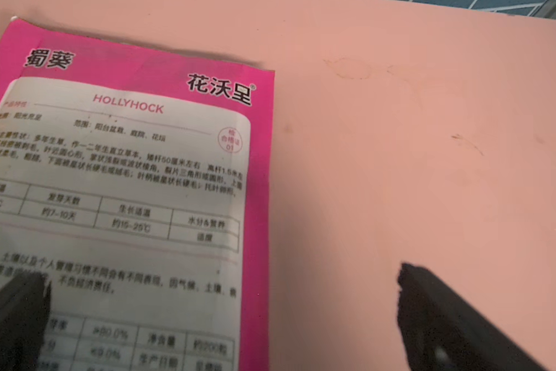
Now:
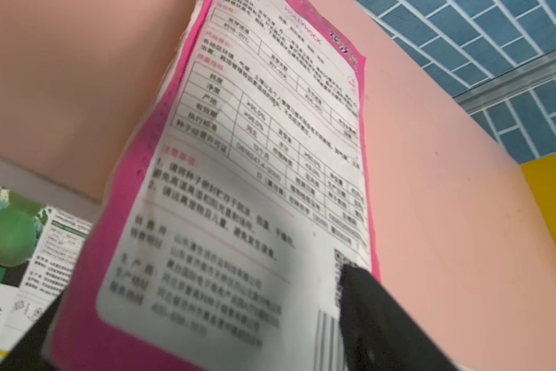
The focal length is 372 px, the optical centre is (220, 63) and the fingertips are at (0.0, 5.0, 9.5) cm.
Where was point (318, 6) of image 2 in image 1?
[186, 41]
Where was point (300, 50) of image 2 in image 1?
[111, 150]
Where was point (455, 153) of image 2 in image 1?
[509, 110]
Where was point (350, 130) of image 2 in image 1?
[212, 225]
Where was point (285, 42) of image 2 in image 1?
[82, 157]
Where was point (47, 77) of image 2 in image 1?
out of view
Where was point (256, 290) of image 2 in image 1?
out of view
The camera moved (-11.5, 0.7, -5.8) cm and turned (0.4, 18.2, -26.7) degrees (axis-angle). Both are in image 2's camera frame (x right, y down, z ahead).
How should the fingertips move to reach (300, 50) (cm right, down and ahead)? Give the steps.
Match in image 1: (111, 150)
Lens distortion: small
With the camera's turn undone = (111, 150) rotated by (-0.4, -18.2, 26.7) degrees = (-68, 69)
Disparity in x = -68 - 300 = -368 px
Pixels from centre = -68 - 220 = -288 px
Depth = (focal length · move right - pixels from centre · move ahead) / disparity = (372 · (-11.5) - (-288) · (-5.8)) / (-368) = (-4278 - 1670.4) / (-368) = -5948.4 / (-368) = 16.2 cm
Right of the camera = (x - centre x) · depth / focal length = (300 - 220) · 16.2 / 372 = 3.5 cm
Down from the camera = (y - centre y) · depth / focal length = (50 - 63) · 16.2 / 372 = -0.6 cm
From the fingertips = (right, down, depth) - fingertips = (3.5, -0.6, 16.2) - (0.0, 5.0, 9.5) = (3.5, -5.6, 6.7) cm
Between the fingers? no
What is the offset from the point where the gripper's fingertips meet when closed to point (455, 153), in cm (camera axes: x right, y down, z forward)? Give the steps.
Match in image 1: (509, 110)
Lens distortion: small
With the camera's turn undone = (509, 110) rotated by (-0.4, -18.2, 26.7) degrees = (315, 187)
Disparity in x = 315 - 455 = -140 px
Pixels from centre = 315 - 220 = 95 px
Depth = (focal length · move right - pixels from centre · move ahead) / disparity = (372 · (-11.5) - 95 · (-5.8)) / (-140) = (-4278 - (-551)) / (-140) = -3727 / (-140) = 26.6 cm
Right of the camera ≈ 16.8 cm
Down from the camera ≈ 6.0 cm
From the fingertips = (right, down, depth) - fingertips = (16.8, 6.0, 26.6) - (0.0, 5.0, 9.5) = (16.8, 1.0, 17.1) cm
Between the fingers? no
